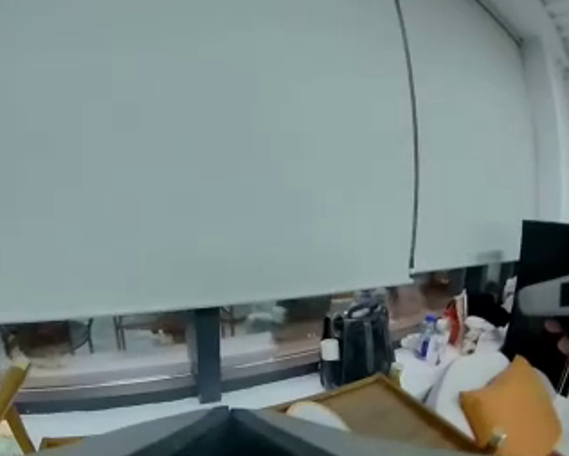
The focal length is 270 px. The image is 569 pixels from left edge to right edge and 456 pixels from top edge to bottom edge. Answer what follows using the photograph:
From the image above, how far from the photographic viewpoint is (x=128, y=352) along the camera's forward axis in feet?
2.941

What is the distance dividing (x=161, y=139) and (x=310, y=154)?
0.443 metres

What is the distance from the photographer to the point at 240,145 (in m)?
0.752

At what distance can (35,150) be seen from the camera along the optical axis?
1.628 feet

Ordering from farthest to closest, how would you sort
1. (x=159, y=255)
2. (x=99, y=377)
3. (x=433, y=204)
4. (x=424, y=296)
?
(x=424, y=296) > (x=433, y=204) > (x=99, y=377) > (x=159, y=255)

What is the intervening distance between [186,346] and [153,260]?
527mm

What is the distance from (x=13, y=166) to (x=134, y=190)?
322mm

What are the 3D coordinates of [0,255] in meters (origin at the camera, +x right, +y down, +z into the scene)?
(-0.693, 0.037, 0.450)

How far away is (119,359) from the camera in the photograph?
86.0 cm

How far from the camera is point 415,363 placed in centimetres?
112.8

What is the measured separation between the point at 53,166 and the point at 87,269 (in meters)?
0.276

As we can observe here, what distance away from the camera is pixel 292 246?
0.839m

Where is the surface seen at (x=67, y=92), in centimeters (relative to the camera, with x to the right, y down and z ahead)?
(-51.8, -37.0, 53.1)

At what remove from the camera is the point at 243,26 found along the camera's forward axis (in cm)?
75.3

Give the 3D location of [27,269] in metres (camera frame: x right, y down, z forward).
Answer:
(-0.631, 0.080, 0.485)

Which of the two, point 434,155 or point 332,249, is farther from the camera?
point 434,155

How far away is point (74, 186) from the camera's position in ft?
1.796

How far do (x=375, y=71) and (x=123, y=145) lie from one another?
0.923 metres

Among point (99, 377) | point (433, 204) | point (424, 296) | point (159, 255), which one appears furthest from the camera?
point (424, 296)

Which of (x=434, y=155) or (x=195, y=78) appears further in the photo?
(x=434, y=155)

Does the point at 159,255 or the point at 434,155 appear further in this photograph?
the point at 434,155

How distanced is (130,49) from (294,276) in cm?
80.3

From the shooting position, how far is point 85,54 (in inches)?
21.55
